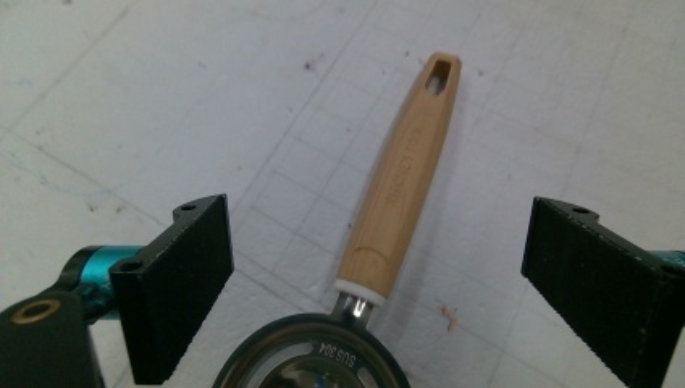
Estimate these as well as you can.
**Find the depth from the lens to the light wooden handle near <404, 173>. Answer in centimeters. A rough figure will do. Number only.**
14

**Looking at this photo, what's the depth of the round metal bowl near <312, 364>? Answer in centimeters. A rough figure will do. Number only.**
13

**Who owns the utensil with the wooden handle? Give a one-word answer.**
Unknown

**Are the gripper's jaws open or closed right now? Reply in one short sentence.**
The gripper's jaws are open.

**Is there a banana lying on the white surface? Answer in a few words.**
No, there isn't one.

